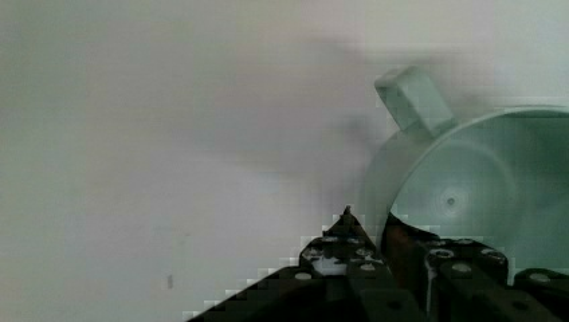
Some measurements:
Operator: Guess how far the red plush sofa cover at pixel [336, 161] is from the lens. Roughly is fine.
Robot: No red plush sofa cover in view, so I can't say.
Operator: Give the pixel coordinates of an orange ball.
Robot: I can't tell, because I don't see any orange ball.
Operator: Is there a mug in view? Answer yes or no.
Robot: yes
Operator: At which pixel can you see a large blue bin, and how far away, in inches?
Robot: I can't spot any large blue bin.
